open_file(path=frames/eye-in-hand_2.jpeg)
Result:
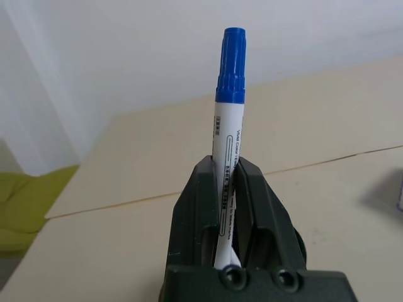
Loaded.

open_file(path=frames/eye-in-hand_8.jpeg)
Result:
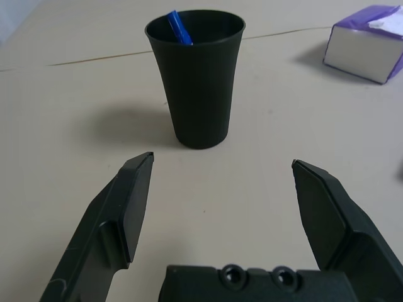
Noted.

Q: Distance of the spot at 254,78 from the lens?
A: 360 millimetres
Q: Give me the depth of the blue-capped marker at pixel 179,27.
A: 202 millimetres
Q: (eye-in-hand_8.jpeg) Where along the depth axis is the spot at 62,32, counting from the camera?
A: 539 millimetres
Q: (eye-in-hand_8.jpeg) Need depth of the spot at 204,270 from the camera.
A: 61 millimetres
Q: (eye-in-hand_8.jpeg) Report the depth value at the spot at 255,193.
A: 232 millimetres
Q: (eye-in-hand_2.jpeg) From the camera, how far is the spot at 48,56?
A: 910 millimetres
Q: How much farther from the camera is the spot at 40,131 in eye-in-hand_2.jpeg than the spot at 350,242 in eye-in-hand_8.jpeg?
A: 989 millimetres
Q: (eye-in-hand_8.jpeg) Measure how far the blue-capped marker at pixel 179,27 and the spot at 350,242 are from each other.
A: 193 millimetres
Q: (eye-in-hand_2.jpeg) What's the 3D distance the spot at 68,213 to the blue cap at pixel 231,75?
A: 441 millimetres
